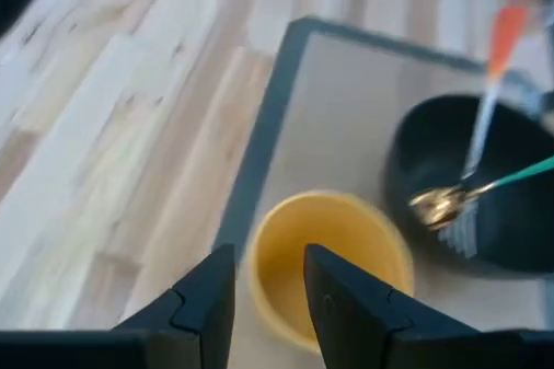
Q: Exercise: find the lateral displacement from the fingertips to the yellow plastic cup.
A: Right 42 millimetres.
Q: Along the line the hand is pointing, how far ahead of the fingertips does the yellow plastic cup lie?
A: About 103 millimetres.
